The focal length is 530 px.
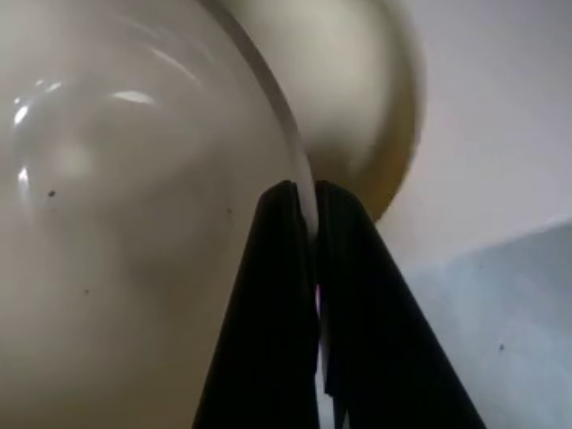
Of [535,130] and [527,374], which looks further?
[527,374]

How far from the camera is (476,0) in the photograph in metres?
0.22

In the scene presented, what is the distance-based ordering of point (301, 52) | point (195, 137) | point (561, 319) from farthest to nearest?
point (561, 319)
point (301, 52)
point (195, 137)

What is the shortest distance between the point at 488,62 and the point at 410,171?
5.2 centimetres

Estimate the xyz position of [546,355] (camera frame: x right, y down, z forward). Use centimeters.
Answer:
(26.0, 14.0, 53.9)

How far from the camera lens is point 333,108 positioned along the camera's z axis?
0.24 m

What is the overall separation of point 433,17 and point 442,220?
0.09 m

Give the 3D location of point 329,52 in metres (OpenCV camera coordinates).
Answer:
(0.019, -0.072, 0.238)

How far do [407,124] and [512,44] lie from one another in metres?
0.05

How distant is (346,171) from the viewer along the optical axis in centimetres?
23.6

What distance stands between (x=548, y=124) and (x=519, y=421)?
0.44m

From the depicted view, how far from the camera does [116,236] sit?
19.5 cm

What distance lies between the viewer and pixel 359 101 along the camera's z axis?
0.768 ft

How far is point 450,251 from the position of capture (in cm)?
21.4

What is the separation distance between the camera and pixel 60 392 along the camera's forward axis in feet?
0.59

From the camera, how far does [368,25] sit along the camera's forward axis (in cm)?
23.4

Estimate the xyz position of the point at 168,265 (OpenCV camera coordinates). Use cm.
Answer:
(-4.2, 1.8, 19.2)

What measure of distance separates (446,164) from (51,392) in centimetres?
17.0

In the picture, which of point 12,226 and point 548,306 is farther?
point 548,306

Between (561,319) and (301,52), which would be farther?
(561,319)

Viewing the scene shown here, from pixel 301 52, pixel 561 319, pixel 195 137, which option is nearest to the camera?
pixel 195 137

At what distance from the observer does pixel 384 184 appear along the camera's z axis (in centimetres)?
23.0

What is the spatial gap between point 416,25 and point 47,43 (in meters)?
0.14
